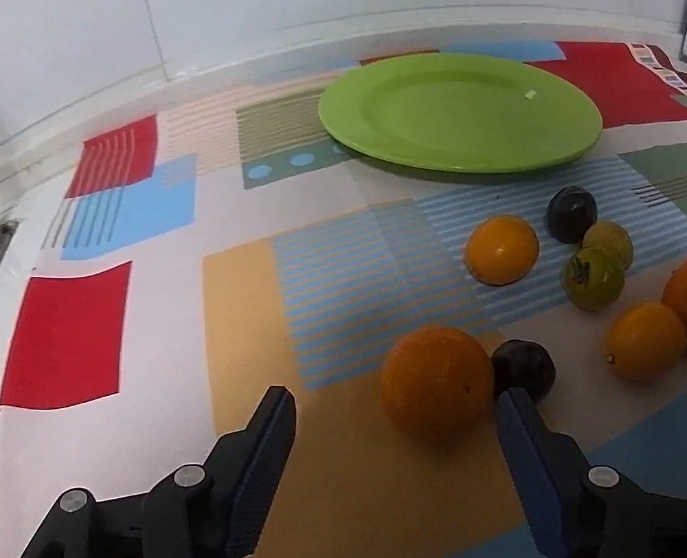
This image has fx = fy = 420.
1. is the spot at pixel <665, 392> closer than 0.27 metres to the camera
Yes
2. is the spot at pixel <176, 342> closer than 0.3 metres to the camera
Yes
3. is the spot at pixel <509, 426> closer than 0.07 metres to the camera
No
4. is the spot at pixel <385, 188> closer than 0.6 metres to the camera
Yes
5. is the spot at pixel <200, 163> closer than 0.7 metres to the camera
Yes
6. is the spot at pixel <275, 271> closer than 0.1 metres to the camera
No
